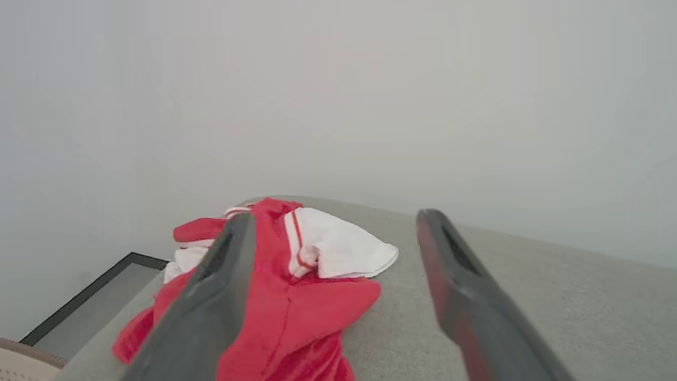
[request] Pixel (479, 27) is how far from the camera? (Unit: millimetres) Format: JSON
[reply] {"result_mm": 551}
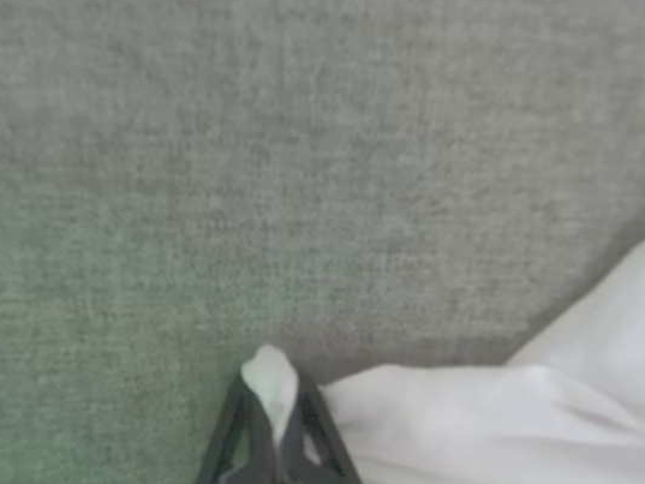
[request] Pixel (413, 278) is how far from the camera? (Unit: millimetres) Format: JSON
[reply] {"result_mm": 97}
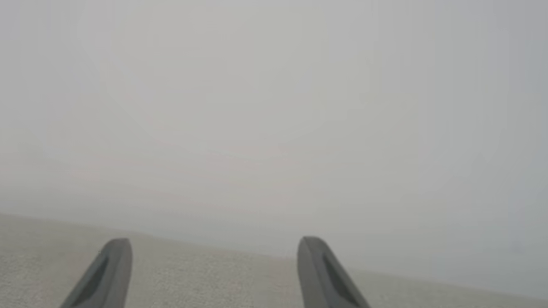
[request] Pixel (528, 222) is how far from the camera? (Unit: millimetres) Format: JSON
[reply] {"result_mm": 529}
